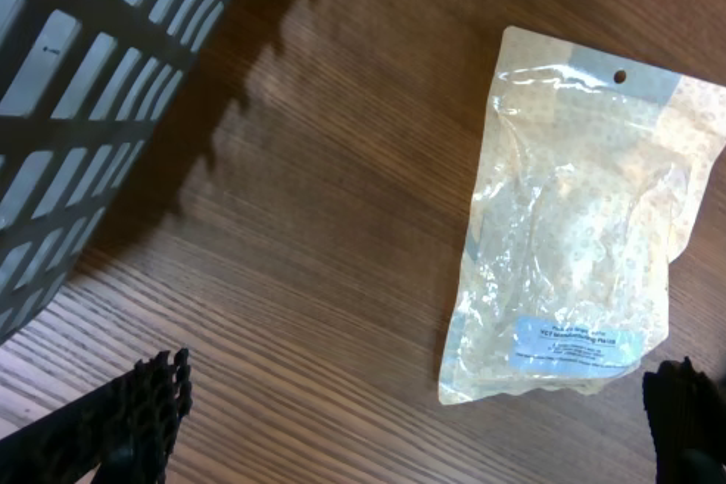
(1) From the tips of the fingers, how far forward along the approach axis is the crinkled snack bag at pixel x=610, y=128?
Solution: 212 mm
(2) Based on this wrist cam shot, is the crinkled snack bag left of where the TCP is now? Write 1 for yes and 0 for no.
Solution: 0
